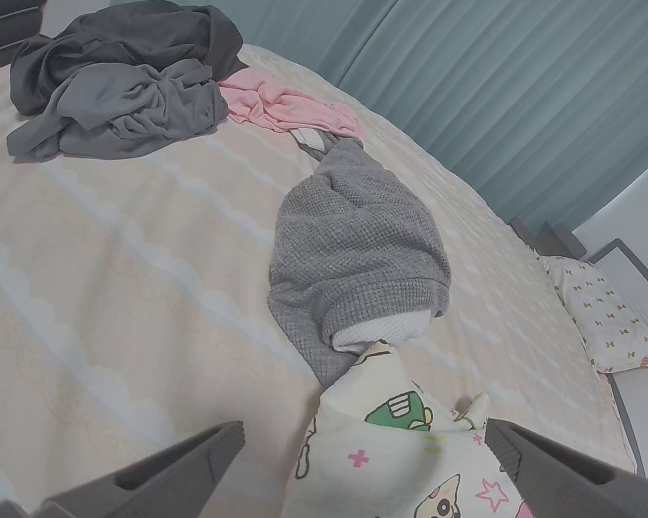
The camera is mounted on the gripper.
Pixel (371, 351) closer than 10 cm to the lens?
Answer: no
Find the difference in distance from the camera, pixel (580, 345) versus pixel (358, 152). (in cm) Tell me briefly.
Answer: By about 22.5 cm.
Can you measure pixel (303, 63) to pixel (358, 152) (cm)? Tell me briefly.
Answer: Somewhere around 115.6 cm.
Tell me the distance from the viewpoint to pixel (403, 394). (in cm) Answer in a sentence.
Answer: The camera is 11.8 cm from pixel (403, 394).
